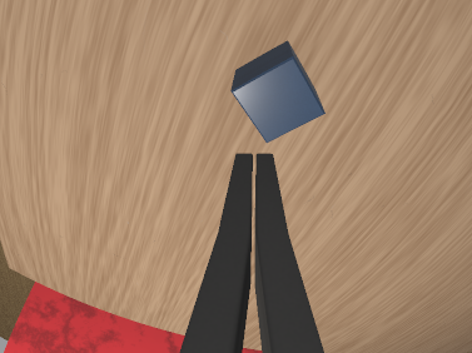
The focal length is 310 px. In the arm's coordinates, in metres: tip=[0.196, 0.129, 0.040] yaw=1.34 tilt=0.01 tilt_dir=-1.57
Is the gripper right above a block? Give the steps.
Block: pixel (277, 93)
Spot straight below the gripper: (256, 98)
Offset right in the image ≈ 0.010 m
Offset up in the image ≈ 0.003 m
Image right, in the arm's axes = (cos(yaw), sin(yaw)) = (cos(1.34), sin(1.34)) = (0.229, 0.973)
Image up, in the arm's axes = (-sin(yaw), cos(yaw)) = (-0.973, 0.229)
Move = offset right · image right + offset up · image up = 0.010 · (0.229, 0.973) + 0.003 · (-0.973, 0.229) = (-0.001, 0.010) m
Goal = tip + move = (0.196, 0.129) + (-0.001, 0.010) = (0.195, 0.139) m
Length of the move = √((-0.001)² + 0.010²) = 0.010 m
Lined up (within 0.02 m)? 0.010 < 0.02, so yes
